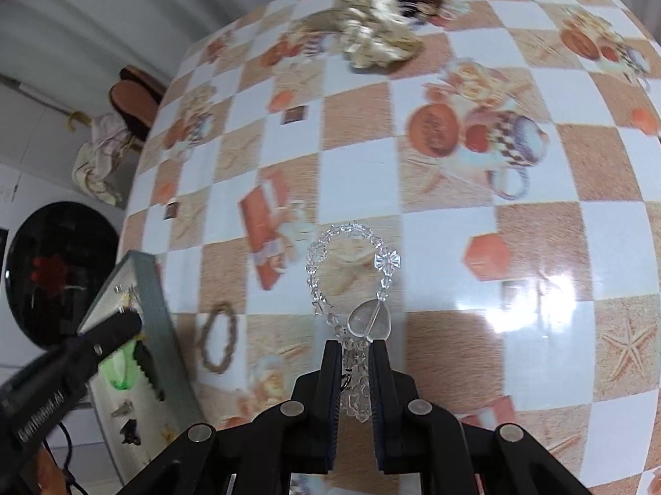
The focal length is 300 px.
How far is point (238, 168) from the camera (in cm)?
26.8
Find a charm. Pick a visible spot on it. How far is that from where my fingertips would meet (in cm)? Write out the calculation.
Where the fingertips would meet: pixel (355, 358), depth ≈ 12.9 cm
Charm: pixel (370, 319), depth ≈ 13.1 cm
Ahead = object depth - fingertip depth = 13.1 - 12.9 = 0.2 cm
Right of the fingertips ≈ 0.7 cm
Down from the fingertips ≈ -1.7 cm
Total distance = sqrt(ahead^2 + right^2 + down^2) = sqrt(0.2^2 + 0.7^2 + (-1.7)^2) = 1.8 cm
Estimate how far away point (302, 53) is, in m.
0.274
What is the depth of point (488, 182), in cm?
18.2
